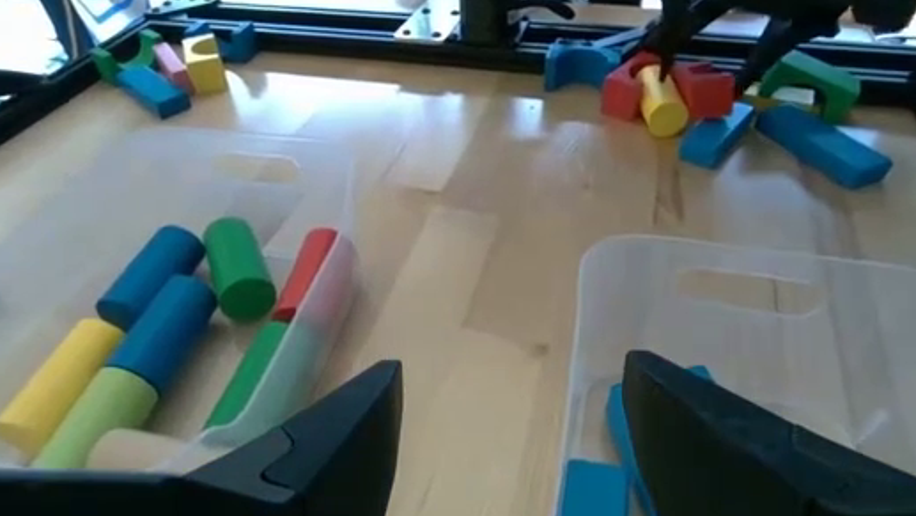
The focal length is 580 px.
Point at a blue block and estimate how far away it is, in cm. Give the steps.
Position in the image: (853, 164)
Opposite edges: (764, 113), (879, 180)
Apparent span = √((879 - 764)² + (180 - 113)²) = 133 px
Real span ≈ 9.0 cm
Distance = focal length · real span / apparent span = 580 · 9.0 / 133 = 39.2 cm
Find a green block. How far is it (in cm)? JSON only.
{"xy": [798, 71], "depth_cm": 42.4}
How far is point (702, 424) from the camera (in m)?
0.077
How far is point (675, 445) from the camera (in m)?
0.085
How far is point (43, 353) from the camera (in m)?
0.313
